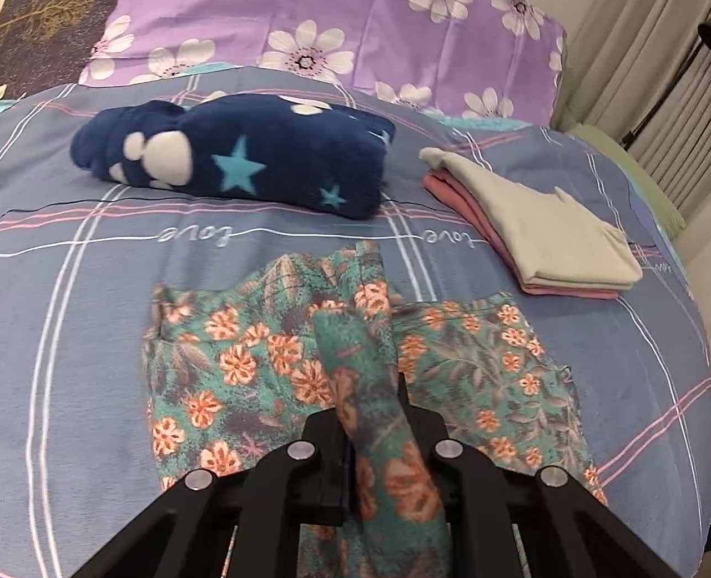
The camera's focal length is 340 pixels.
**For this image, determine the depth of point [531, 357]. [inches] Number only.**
10.1

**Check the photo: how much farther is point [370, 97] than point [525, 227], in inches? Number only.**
12.7

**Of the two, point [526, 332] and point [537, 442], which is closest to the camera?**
point [537, 442]

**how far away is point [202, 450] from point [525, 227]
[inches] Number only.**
13.1

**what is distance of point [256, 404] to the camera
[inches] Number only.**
6.7

